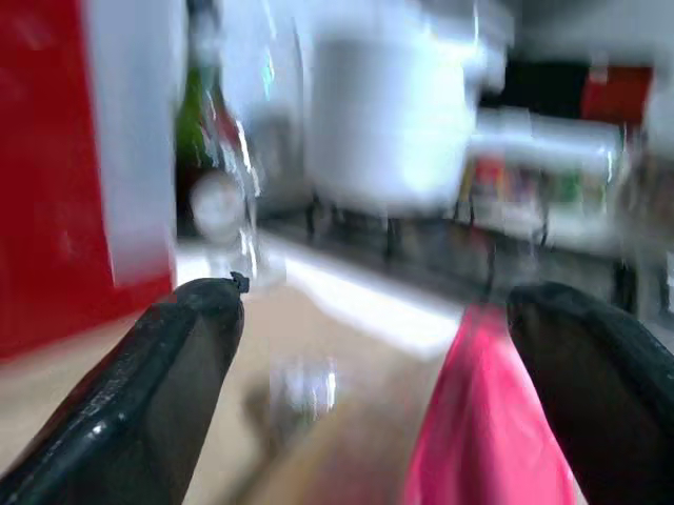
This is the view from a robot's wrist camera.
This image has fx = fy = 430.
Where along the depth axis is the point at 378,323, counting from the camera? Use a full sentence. In this image, the depth of the point at 378,323 is roughly 0.302 meters.
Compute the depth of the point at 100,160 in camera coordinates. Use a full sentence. The estimated depth of the point at 100,160 from the camera is 0.190 meters.
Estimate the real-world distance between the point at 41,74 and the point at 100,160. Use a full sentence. The distance separating the point at 41,74 and the point at 100,160 is roughly 0.039 meters.
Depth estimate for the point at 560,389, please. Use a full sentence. The point at 560,389 sits 0.081 meters from the camera.
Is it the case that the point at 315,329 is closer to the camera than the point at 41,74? no
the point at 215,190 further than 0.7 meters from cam no
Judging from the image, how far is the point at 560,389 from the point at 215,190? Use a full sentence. Measured point to point, the point at 560,389 and the point at 215,190 are 0.325 meters apart.
